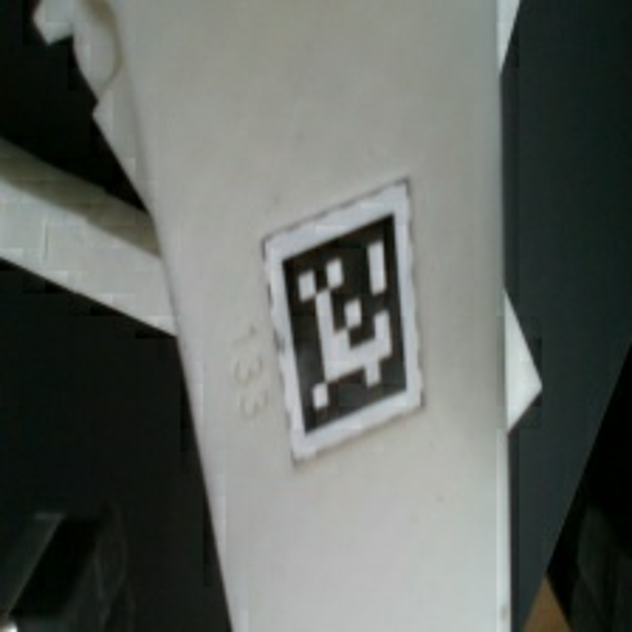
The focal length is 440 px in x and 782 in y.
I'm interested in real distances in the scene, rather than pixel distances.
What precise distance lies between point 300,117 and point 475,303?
0.037m

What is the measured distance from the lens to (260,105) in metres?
0.069

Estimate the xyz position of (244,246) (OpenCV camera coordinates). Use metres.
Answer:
(-0.013, -0.006, 0.074)

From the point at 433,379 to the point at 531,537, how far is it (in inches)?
10.98

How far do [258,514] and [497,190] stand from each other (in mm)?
55

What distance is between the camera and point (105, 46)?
0.092 meters

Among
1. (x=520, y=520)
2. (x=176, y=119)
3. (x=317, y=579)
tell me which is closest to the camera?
(x=176, y=119)

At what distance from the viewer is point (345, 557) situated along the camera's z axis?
0.293 ft

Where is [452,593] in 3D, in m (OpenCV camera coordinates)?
(0.028, 0.034, 0.095)

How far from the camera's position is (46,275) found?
0.667 ft

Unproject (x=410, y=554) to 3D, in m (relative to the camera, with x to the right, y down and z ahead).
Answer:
(0.018, 0.028, 0.091)

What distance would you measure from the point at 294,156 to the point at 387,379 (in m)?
0.029

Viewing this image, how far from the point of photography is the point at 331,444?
84 mm

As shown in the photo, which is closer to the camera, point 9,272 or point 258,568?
point 258,568

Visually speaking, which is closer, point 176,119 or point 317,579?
point 176,119

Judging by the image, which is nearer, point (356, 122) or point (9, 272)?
point (356, 122)

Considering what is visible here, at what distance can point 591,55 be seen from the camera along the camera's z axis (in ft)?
0.806

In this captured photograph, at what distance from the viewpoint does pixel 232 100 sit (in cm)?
6.9

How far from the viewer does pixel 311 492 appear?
85mm

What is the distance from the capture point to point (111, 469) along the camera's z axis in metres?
0.261

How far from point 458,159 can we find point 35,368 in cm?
24.6

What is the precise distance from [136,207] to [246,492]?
17.4 centimetres

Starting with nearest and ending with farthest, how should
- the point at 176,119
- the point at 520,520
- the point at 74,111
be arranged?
the point at 176,119 < the point at 74,111 < the point at 520,520
